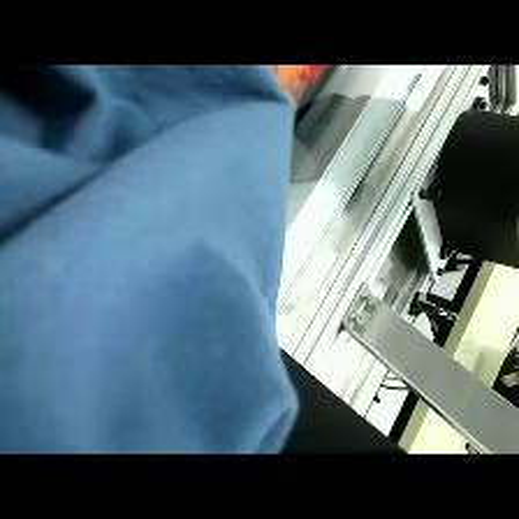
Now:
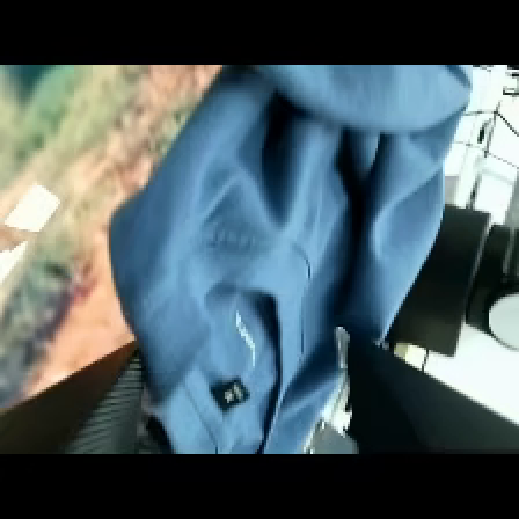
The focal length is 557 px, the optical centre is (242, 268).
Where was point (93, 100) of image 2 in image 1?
out of view
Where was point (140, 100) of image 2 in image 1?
out of view
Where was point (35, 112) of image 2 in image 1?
out of view
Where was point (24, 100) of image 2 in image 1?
out of view
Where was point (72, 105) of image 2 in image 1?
out of view
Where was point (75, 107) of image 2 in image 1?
out of view
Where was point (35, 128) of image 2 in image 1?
out of view
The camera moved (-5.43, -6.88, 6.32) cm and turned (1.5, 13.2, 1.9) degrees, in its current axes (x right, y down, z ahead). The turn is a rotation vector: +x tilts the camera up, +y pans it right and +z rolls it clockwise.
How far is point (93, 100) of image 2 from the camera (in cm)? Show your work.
Match in image 1: out of view, so can't triangulate
Depth by eye: about 17.9 cm
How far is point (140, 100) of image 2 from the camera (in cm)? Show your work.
Match in image 1: out of view, so can't triangulate
Depth by eye: about 19.8 cm
